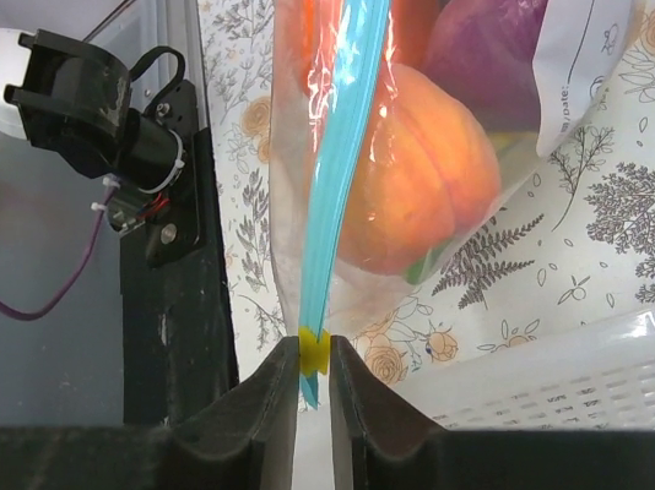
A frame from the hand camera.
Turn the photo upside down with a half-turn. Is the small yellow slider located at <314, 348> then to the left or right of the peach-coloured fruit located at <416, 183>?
right
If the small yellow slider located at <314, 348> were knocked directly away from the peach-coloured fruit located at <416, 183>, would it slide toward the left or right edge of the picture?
left
